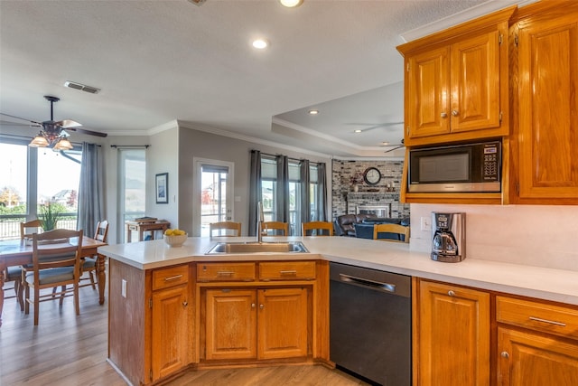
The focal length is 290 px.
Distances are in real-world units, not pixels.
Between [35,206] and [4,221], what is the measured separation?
0.45 m

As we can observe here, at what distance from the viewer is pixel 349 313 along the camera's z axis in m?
2.12

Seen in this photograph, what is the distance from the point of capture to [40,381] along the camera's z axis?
6.86 ft

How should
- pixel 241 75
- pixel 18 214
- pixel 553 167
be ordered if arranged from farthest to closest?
pixel 18 214 > pixel 241 75 > pixel 553 167

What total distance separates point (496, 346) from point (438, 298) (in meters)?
0.34

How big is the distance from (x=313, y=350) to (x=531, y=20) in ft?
8.72

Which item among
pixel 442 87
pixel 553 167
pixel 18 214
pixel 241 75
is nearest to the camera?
pixel 553 167

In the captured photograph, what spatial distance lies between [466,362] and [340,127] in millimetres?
5115

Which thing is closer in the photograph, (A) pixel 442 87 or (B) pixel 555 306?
(B) pixel 555 306

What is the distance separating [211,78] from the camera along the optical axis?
3.13 m

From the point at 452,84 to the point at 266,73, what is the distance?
1.80 m

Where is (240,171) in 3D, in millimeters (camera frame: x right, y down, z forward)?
(-1015, -455, 6012)

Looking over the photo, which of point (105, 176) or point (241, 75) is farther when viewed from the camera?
point (105, 176)

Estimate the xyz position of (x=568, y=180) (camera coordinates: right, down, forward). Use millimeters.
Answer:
(1558, -70, 1596)

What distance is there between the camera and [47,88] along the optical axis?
337cm

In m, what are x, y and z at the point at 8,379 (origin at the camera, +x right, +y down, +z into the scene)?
(-2.08, 1.38, 2.12)

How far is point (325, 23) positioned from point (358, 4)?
28cm

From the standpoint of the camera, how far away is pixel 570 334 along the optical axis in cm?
134

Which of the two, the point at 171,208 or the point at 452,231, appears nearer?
the point at 452,231

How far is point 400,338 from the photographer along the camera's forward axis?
6.10 feet

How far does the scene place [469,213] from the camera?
2.11m

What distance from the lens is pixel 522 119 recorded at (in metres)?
1.71

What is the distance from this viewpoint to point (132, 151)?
5.74 metres
